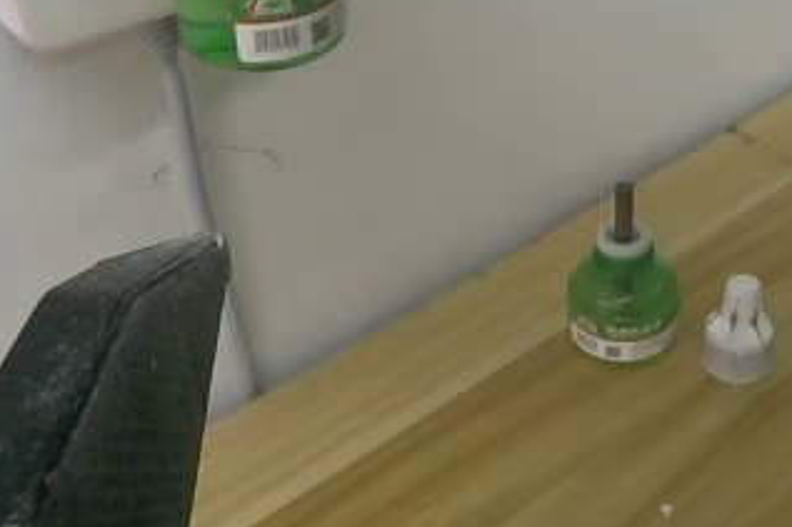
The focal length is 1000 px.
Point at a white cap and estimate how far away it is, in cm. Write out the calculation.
Location: (743, 335)
Opposite edges: (740, 278), (740, 383)
Apparent size = 383 - 278 = 105 px
True size ≈ 3.9 cm
Depth = focal length · true size / apparent size = 1000 · 3.9 / 105 = 37.1 cm
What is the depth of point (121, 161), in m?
0.327
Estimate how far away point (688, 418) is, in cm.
35.7
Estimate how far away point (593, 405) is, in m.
0.366
